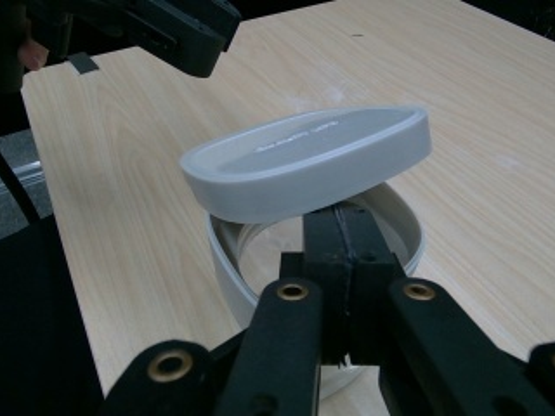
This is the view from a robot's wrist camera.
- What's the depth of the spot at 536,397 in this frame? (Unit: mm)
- 46 millimeters
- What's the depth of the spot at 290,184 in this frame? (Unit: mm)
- 94 millimeters
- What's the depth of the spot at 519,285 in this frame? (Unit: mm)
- 234 millimeters
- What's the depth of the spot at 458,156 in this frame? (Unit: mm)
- 318 millimeters
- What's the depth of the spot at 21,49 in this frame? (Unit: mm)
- 203 millimeters
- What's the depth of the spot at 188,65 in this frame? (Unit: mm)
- 180 millimeters
